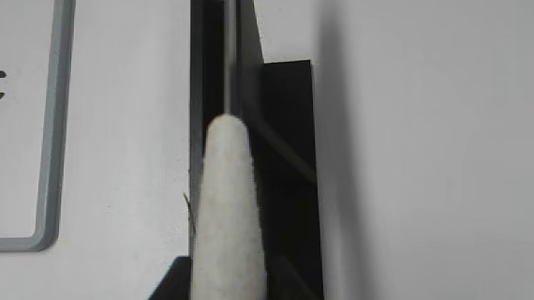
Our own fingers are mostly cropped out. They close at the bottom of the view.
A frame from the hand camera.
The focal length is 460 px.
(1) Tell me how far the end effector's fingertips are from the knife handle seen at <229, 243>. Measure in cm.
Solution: About 2.8 cm
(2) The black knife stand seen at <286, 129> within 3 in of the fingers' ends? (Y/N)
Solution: N
